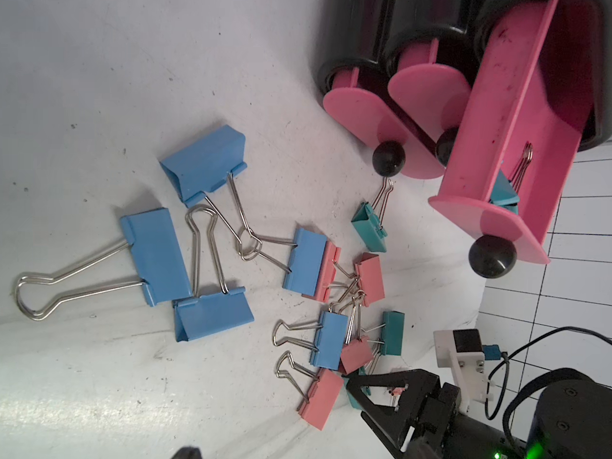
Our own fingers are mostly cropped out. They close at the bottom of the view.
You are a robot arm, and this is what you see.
The left/right displacement of the clip at (149,230) relative to the tool tip is 8.0 centimetres to the left.
In the gripper's forward direction, the gap from the tips to the clip at (149,230) measures 11.0 centimetres.
